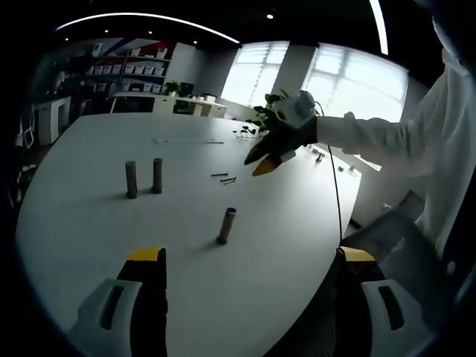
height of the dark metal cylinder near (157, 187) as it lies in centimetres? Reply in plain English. The dark metal cylinder near (157, 187) rises 6.5 cm from the table.
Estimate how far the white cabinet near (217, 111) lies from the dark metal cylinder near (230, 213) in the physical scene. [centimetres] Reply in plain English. The distance from the dark metal cylinder near (230, 213) to the white cabinet near (217, 111) is 334.3 cm.
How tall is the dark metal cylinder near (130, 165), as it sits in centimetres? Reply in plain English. In this pose, the height of the dark metal cylinder near (130, 165) is 6.5 cm.
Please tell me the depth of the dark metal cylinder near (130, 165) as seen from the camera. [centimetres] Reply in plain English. Looking through the camera, the dark metal cylinder near (130, 165) is about 20.3 cm away.
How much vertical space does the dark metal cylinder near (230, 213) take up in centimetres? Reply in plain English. The dark metal cylinder near (230, 213) rises 6.2 cm from the table.
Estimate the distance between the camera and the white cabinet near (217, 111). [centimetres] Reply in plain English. The distance between the lens and the white cabinet near (217, 111) is 310.3 cm.
